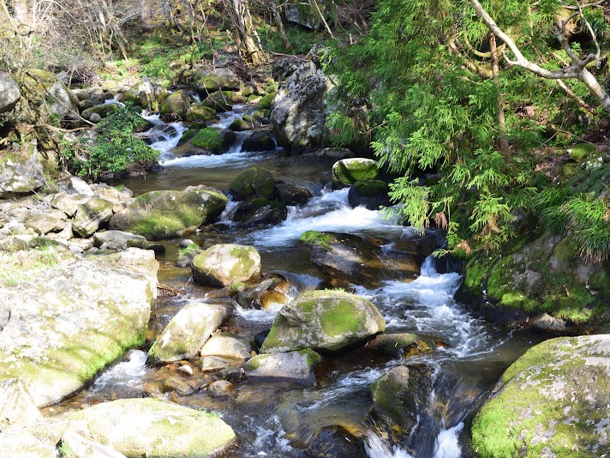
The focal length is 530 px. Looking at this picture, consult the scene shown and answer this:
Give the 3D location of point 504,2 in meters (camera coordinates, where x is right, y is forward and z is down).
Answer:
(2.89, 7.64, -3.29)

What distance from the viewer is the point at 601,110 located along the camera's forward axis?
29.6 feet

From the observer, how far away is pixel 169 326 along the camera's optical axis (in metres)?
8.30

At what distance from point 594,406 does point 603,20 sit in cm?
716

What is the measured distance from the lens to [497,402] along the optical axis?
564cm

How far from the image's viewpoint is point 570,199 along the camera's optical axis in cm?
776

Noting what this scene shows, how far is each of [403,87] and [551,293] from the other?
417cm

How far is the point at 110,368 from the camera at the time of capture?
7822mm

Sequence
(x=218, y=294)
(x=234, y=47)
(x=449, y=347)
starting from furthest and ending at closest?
1. (x=234, y=47)
2. (x=218, y=294)
3. (x=449, y=347)

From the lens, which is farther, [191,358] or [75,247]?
[75,247]

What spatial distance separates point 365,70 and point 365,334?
217 inches

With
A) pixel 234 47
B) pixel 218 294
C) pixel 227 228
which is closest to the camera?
pixel 218 294

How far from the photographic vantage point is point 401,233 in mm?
12524

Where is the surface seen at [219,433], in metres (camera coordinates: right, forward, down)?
(-0.98, 6.06, 2.35)

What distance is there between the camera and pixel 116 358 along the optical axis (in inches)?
313

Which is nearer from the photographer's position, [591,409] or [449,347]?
[591,409]

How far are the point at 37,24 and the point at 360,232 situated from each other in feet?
32.0

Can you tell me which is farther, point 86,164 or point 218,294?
point 86,164

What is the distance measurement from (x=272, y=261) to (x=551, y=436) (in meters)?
7.40

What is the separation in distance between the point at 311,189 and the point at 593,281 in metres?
9.34

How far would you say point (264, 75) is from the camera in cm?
2905

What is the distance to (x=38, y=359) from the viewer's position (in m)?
7.15

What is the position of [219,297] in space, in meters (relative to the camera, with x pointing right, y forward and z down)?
(-1.64, 10.12, 1.31)
